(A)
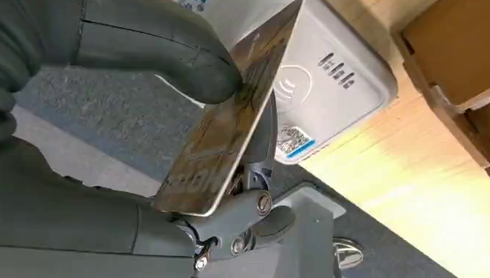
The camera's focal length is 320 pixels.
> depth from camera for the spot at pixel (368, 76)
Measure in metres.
0.165 meters
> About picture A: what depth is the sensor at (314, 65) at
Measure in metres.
0.163 meters
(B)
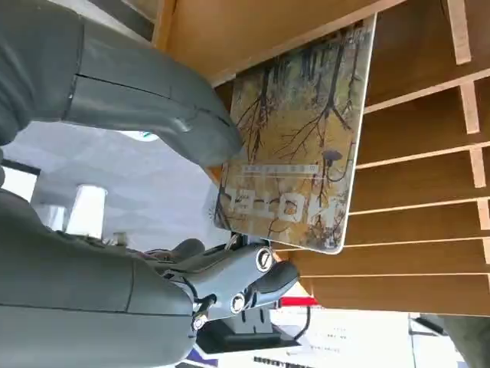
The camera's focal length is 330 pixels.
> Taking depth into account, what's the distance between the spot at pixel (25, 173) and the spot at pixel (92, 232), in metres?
0.670 meters
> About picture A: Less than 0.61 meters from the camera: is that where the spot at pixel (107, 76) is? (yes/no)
no
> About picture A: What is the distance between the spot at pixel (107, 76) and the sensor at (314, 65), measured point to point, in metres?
1.088 meters
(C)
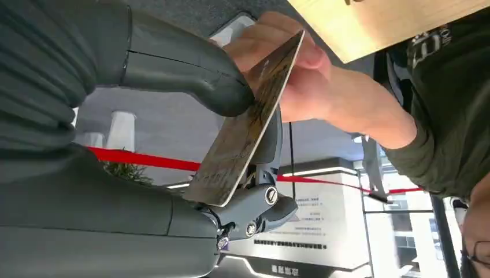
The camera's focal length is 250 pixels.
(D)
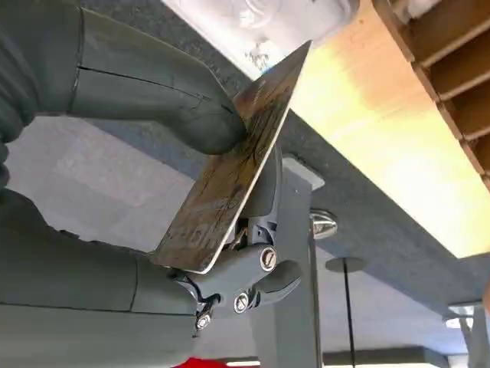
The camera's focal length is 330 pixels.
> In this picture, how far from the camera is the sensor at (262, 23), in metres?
0.210 meters
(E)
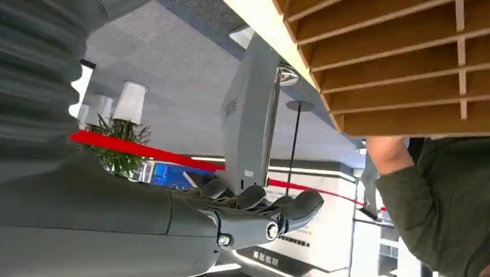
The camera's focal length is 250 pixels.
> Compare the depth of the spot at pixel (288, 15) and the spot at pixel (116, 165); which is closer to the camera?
the spot at pixel (288, 15)
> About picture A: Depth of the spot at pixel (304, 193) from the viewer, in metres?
1.401 meters
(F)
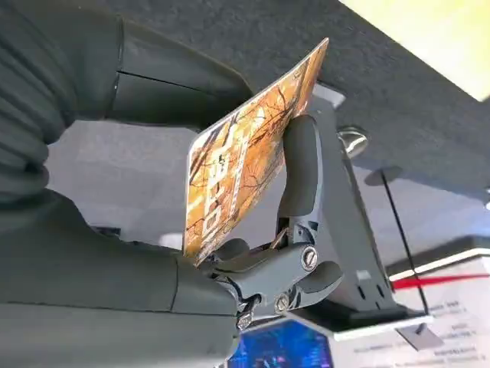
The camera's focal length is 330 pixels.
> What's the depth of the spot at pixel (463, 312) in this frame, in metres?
4.155 meters
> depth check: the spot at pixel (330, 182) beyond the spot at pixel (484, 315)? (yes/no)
no
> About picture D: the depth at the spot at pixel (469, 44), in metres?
0.178 meters
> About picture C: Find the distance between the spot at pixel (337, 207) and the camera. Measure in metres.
4.805 meters
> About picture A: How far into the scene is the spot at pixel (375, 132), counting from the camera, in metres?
0.231 meters
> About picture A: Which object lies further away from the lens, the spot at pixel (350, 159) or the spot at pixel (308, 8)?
the spot at pixel (350, 159)
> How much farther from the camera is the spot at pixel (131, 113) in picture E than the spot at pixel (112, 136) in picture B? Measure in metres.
0.766 meters
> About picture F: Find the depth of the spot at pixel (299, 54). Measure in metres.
1.323 meters
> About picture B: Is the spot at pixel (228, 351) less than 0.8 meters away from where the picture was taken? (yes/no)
no
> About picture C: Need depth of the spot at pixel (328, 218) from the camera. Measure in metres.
4.848 meters
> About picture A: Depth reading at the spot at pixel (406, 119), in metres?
0.222 meters
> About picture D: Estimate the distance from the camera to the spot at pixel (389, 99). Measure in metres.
0.291 meters
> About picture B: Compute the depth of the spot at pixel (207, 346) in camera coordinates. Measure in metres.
1.041 meters
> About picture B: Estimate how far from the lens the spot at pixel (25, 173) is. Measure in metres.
2.412 meters
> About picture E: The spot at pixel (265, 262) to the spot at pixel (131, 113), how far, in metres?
4.245 meters
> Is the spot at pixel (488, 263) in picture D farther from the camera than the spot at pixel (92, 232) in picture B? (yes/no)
no
